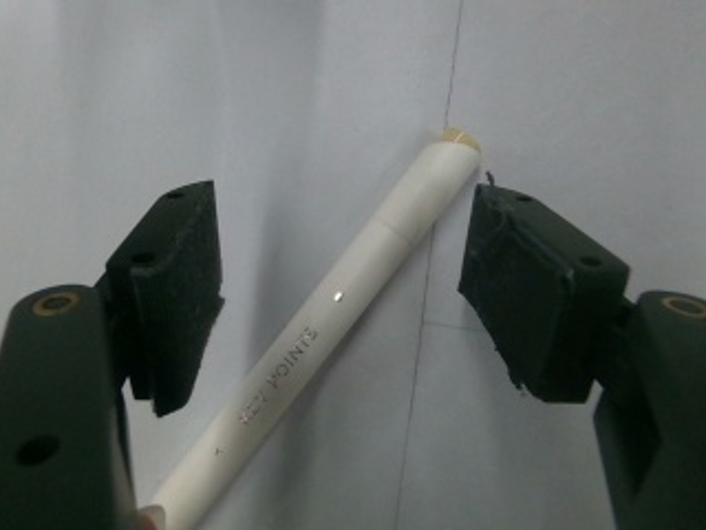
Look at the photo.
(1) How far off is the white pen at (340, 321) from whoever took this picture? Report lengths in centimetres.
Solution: 11.3cm
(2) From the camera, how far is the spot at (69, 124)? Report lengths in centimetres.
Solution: 12.9cm
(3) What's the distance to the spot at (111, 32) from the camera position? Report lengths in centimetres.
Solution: 12.9cm
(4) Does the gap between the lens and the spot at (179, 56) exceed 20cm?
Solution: No
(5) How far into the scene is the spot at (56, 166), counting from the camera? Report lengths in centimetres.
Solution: 12.9cm
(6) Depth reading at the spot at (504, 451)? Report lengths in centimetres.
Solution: 12.0cm
